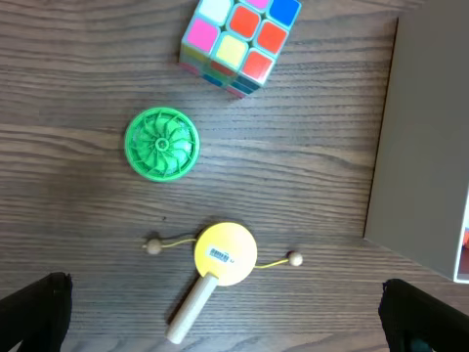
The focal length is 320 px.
Q1. For the fingers to point straight at the colourful puzzle cube at <240, 39>, how much horizontal and vertical travel is needed, in centimeters? Use signs: + is right and down.
A1. 0.8, -6.3

Q2. What's the left-right, up-down, front-back correction to get the jaws on the wooden handle at <193, 308>, in centimeters? Count right and down and forward as positive.
A2. -2.5, 12.4, 10.2

Q3. The green round disc at <161, 145> - right of the hand or not? Answer yes or no.
A3. no

Q4. find the forward offset of the loose toys at <226, 255> from the fingertips along the tool axis
In centimeters, please.
A4. 12.4

Q5. How much more forward travel do the fingers need to be level with the green round disc at <161, 145>, in centimeters?
A5. 13.3

